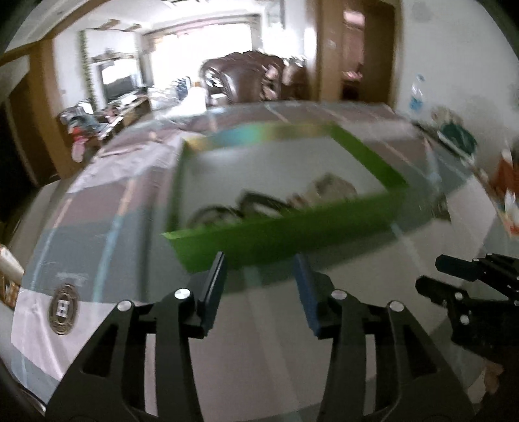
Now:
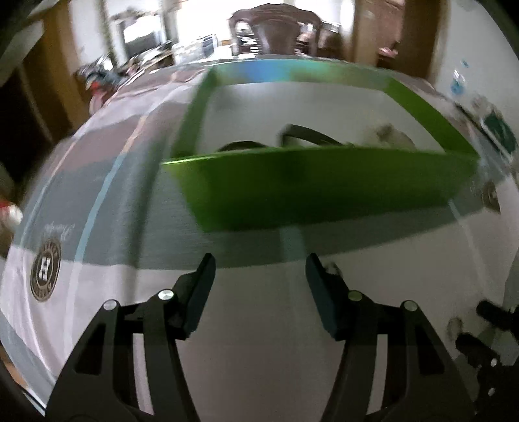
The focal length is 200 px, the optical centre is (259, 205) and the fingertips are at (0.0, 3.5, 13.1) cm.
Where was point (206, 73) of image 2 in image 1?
[182, 142]
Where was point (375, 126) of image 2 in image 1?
[318, 178]
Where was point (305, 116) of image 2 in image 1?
[263, 174]
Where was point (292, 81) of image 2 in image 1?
[253, 143]
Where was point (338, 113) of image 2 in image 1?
[290, 168]
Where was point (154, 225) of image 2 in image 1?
[156, 274]
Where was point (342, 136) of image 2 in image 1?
[290, 188]
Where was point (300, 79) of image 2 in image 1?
[259, 141]
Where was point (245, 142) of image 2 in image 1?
[215, 206]
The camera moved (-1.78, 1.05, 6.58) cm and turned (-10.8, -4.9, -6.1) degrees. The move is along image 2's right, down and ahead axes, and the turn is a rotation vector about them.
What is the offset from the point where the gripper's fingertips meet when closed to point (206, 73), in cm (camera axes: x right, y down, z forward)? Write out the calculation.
Same point in image 1: (182, 142)
Lens distortion: too large to triangulate
Estimated depth ≈ 17.8 cm
Right of the camera ≈ -5.8 cm
Down from the camera ≈ -14.4 cm
Offset = (right, down, depth) − fingertips = (-5.8, -14.4, 17.8) − (0.0, 3.5, 13.1) = (-5.8, -17.9, 4.7) cm
Is that point where the fingertips would close? no
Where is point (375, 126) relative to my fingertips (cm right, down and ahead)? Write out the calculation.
Same point in image 1: (318, 178)
Lens distortion: too large to triangulate
Estimated depth ≈ 18.0 cm
Right of the camera ≈ 12.7 cm
Down from the camera ≈ -8.7 cm
Offset = (right, down, depth) − fingertips = (12.7, -8.7, 18.0) − (0.0, 3.5, 13.1) = (12.7, -12.2, 4.9) cm
Is that point where the fingertips would close? no
